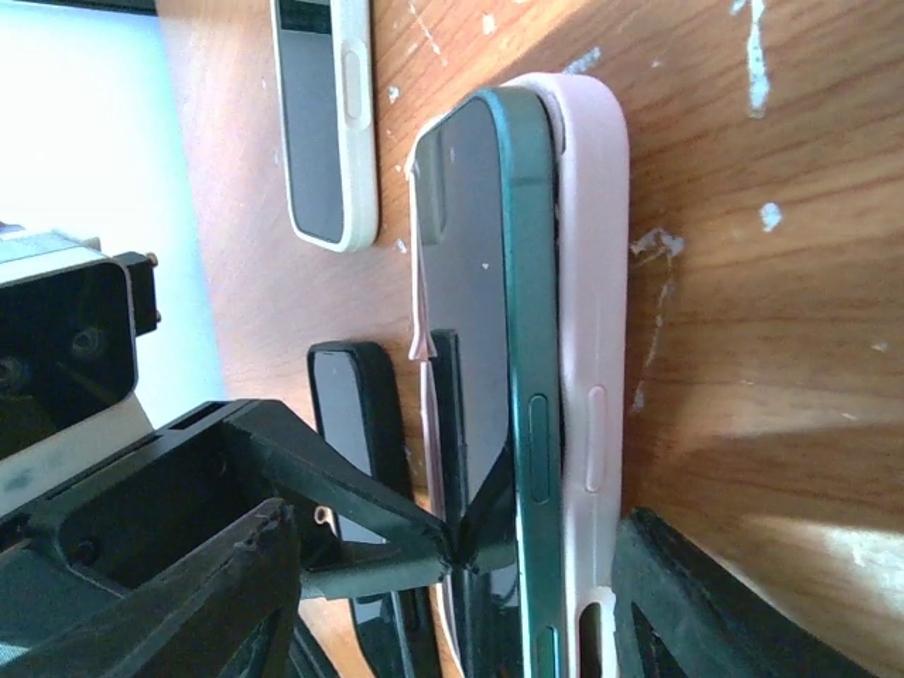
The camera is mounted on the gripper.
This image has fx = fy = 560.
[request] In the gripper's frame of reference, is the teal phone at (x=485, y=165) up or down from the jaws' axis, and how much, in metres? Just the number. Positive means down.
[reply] -0.06
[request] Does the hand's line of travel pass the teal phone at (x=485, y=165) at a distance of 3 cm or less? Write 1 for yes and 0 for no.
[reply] 0
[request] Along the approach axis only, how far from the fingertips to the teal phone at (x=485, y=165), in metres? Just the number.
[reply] 0.02
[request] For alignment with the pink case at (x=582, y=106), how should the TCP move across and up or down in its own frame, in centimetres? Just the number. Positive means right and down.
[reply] (+2, -7)
